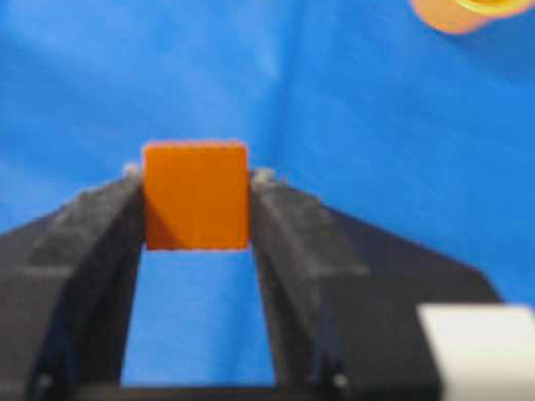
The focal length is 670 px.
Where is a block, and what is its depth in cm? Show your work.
Location: (197, 195)
Edge pixels: (195, 141), (195, 249)
Size in the image = 249 - 141 = 108 px
Physical size ≈ 2.5 cm
Depth = focal length × physical size / size in the image = 670 × 2.5 / 108 = 15.5 cm
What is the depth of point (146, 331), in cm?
38.8
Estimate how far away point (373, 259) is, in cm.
9.1
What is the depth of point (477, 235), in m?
0.391
